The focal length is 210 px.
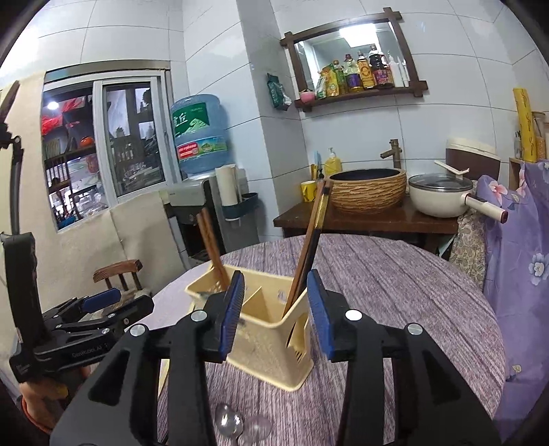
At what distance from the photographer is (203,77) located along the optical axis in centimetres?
96.4

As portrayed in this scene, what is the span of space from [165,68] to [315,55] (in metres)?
0.912

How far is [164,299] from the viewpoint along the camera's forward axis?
46.9cm

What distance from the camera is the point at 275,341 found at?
174 mm

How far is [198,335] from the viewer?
67 millimetres

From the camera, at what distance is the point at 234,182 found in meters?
0.859

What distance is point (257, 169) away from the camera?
39.40 inches

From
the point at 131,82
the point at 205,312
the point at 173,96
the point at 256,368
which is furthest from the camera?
the point at 173,96

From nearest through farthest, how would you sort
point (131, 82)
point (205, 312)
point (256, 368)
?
point (205, 312), point (256, 368), point (131, 82)

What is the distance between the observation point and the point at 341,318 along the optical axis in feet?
0.242

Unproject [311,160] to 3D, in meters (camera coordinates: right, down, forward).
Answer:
(0.224, -0.376, 1.241)

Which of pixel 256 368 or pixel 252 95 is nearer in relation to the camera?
pixel 256 368

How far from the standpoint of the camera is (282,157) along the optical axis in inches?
40.81

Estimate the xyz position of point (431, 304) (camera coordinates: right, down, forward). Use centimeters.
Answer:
(29.0, 15.3, 28.9)

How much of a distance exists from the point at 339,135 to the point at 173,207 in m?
0.998

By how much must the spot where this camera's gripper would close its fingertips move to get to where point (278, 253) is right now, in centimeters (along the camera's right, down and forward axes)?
(0.9, 5.9, 49.6)

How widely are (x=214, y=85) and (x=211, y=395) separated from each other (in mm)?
1254

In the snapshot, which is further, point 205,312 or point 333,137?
point 333,137

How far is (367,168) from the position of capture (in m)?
1.072

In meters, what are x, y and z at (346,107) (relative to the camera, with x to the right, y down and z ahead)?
(0.400, -0.634, 1.008)

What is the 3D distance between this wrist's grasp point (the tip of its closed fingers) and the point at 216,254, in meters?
0.172

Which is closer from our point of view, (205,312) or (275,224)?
(205,312)

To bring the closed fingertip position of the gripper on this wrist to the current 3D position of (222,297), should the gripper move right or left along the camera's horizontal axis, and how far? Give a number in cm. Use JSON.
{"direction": "left", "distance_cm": 2.6}

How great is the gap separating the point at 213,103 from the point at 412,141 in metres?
1.021

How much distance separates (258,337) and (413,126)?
1157mm

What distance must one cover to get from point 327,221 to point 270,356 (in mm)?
674

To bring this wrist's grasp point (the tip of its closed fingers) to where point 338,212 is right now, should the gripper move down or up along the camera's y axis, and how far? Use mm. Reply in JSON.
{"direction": "up", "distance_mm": 75}
